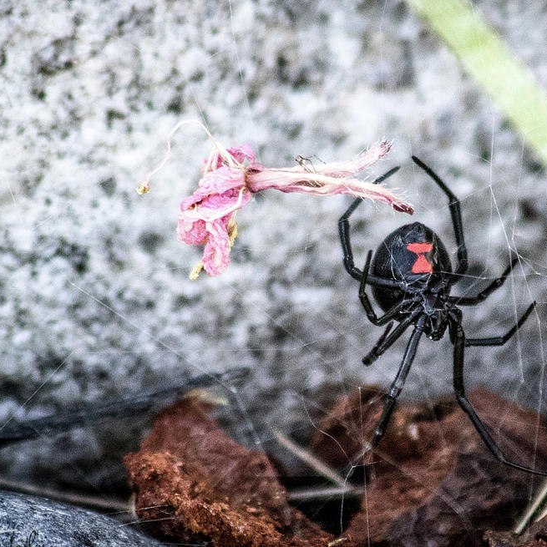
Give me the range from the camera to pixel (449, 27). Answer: 0.112 m
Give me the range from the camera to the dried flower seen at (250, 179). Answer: 0.095 m
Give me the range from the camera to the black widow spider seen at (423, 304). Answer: 0.108 m
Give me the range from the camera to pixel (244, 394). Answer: 0.111 m
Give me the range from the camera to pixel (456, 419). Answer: 0.109 m
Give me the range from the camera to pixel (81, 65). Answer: 0.106 m
